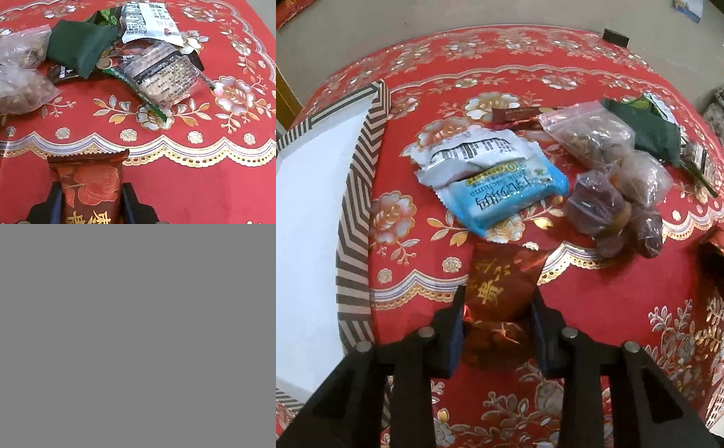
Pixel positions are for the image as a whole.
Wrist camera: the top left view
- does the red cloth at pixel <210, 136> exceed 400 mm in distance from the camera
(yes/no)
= no
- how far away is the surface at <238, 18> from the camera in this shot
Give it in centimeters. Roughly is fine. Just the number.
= 27
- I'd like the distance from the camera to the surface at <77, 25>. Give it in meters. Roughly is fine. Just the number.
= 0.18
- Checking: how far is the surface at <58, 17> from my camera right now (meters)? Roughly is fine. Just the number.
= 0.25
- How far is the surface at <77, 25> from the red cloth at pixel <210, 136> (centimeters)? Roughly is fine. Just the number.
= 15
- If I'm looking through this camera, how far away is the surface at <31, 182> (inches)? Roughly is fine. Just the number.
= 5
